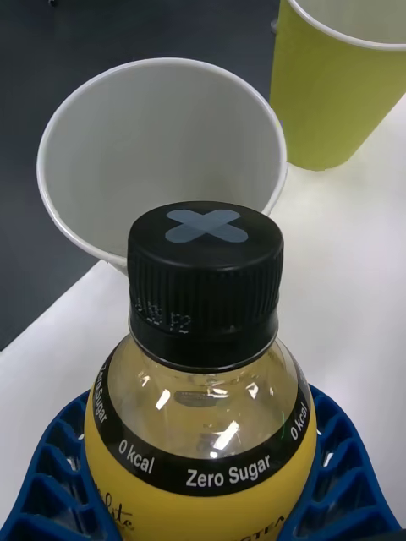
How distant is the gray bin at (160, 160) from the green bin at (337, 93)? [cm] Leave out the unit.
22.2
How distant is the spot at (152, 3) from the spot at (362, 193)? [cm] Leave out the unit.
182.8
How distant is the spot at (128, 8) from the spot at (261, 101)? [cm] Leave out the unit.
195.5
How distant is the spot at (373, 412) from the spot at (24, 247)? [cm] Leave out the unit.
133.9
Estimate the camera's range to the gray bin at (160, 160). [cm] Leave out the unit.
42.3
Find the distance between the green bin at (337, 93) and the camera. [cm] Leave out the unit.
37.7
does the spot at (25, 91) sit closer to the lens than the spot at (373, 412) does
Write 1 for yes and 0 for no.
0
